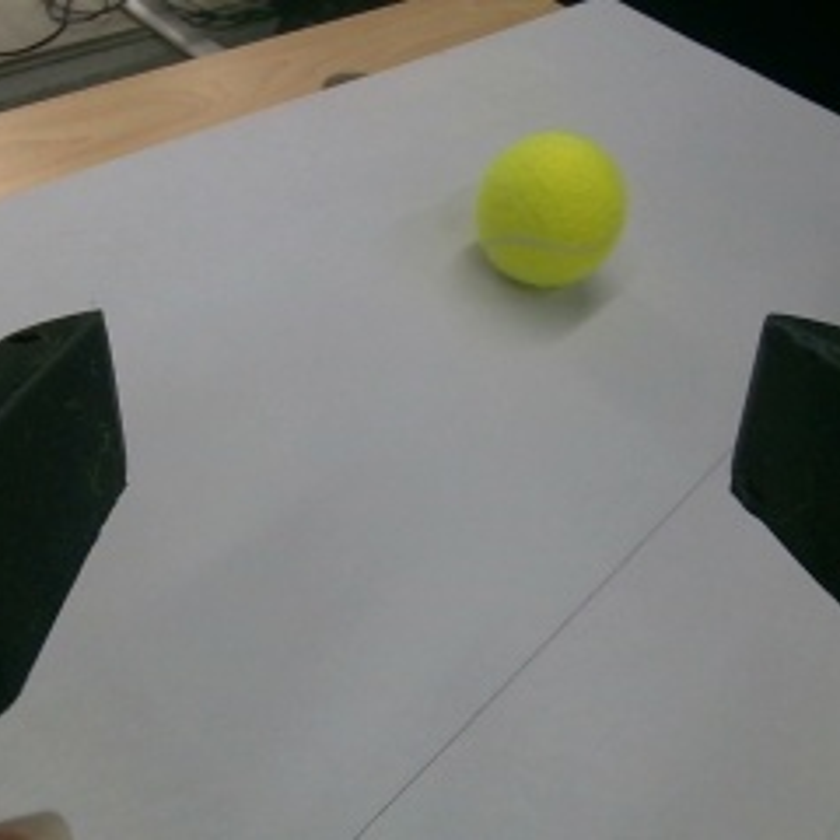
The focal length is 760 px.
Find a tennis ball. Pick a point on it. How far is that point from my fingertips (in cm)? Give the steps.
Where the fingertips would meet: at (414, 387), depth ≈ 10.8 cm
Tennis ball: at (551, 208), depth ≈ 31.1 cm
Forward = object depth - fingertip depth = 31.1 - 10.8 = 20.3 cm
Right of the fingertips ≈ 6.5 cm
Down from the fingertips ≈ -8.2 cm
Total distance = sqrt(forward^2 + right^2 + down^2) = sqrt(20.3^2 + 6.5^2 + (-8.2)^2) = 22.8 cm
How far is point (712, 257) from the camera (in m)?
0.393
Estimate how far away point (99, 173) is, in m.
0.367
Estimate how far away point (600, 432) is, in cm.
30.2
